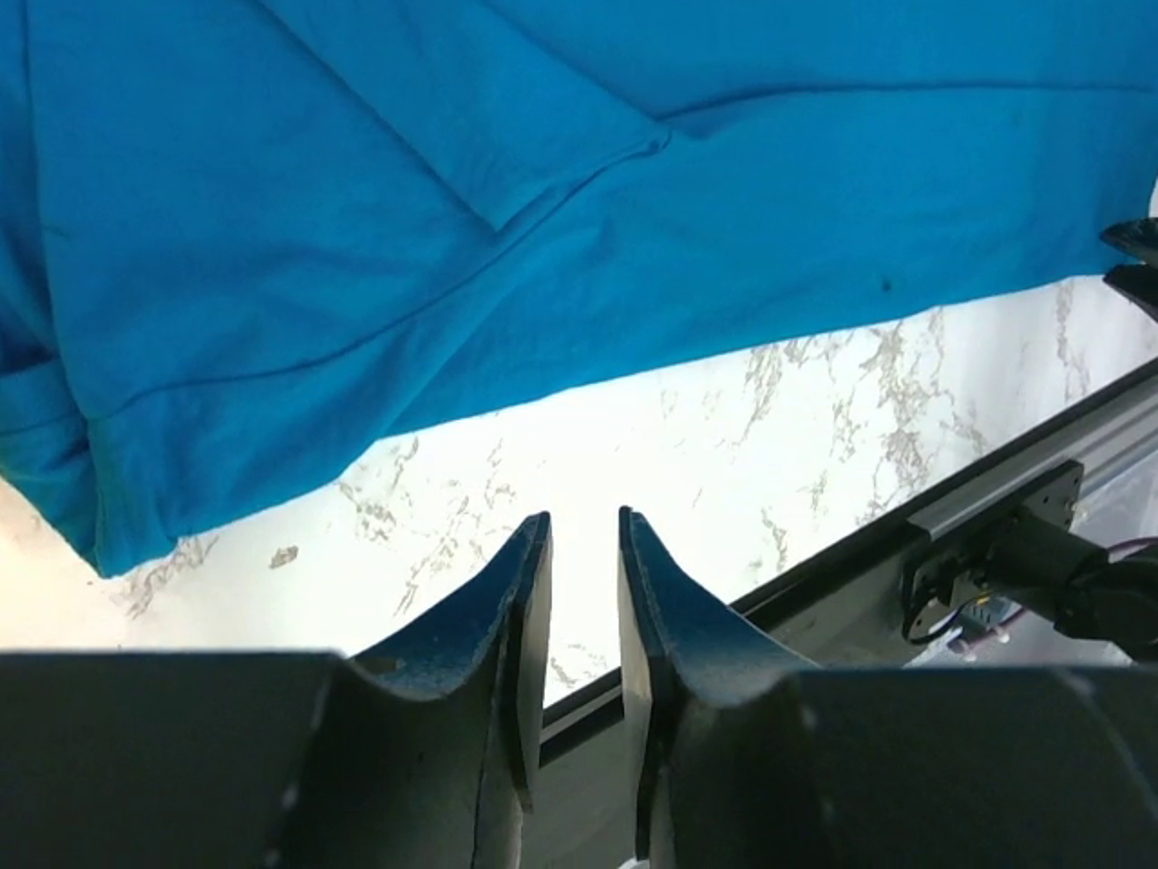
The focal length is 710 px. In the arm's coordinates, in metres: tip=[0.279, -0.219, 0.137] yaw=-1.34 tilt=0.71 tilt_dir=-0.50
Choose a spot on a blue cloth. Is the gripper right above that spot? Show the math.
Blue cloth: at (308, 230)
Where the gripper would land: (412, 384)
Offset right in the picture ~ -0.026 m
Offset up in the picture ~ 0.053 m
Picture right, in the arm's axes = (cos(yaw), sin(yaw)) = (cos(-1.34), sin(-1.34)) = (0.229, -0.973)
Picture up, in the arm's axes = (-sin(yaw), cos(yaw)) = (0.973, 0.229)
Move = offset right * picture right + offset up * picture up = -0.026 * (0.229, -0.973) + 0.053 * (0.973, 0.229) = (0.046, 0.037) m
Goal = tip + move = (0.279, -0.219) + (0.046, 0.037) = (0.325, -0.182) m
Length of the move = sqrt(0.046**2 + 0.037**2) = 0.059 m
Lined up (within 0.02 m)? 0.059 >= 0.02, so no
